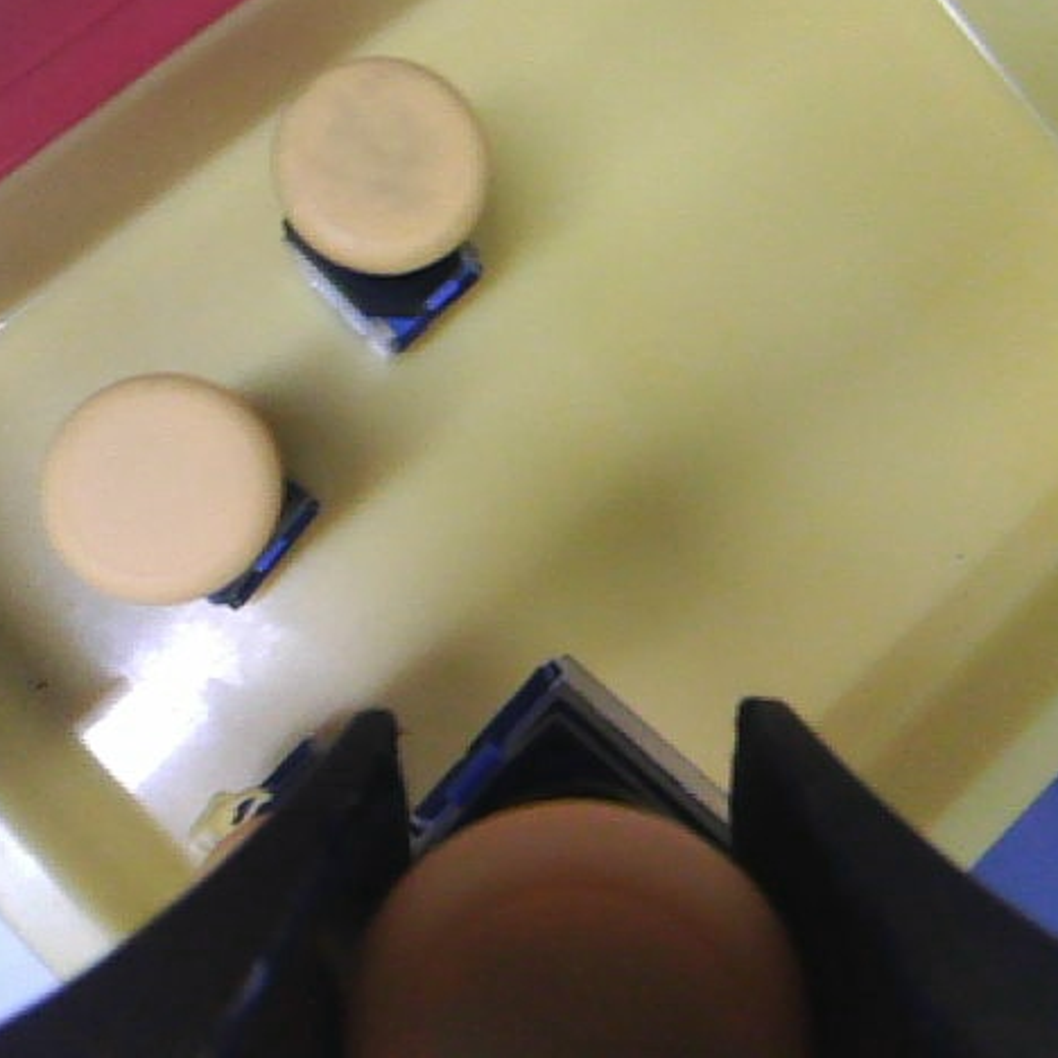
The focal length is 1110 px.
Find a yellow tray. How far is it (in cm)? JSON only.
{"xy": [857, 389], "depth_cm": 29.0}
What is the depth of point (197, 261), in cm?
26.7
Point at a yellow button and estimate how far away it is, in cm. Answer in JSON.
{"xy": [380, 154], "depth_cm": 20.1}
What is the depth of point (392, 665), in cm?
26.6
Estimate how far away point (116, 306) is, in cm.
26.3
